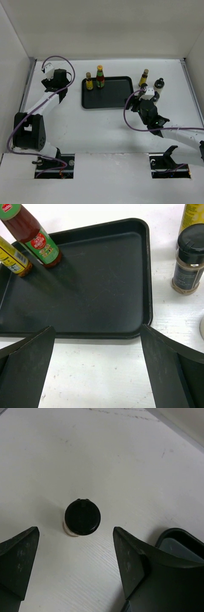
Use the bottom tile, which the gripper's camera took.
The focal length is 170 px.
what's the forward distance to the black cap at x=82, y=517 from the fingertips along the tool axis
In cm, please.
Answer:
Roughly 3 cm.
